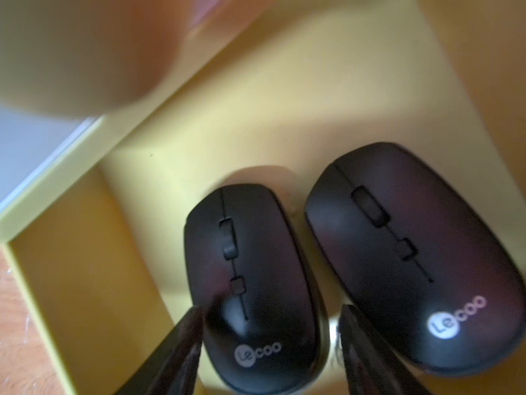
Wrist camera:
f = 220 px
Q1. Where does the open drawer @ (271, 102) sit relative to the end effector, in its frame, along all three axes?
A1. 0.2 cm to the left, 7.6 cm up and 6.7 cm forward

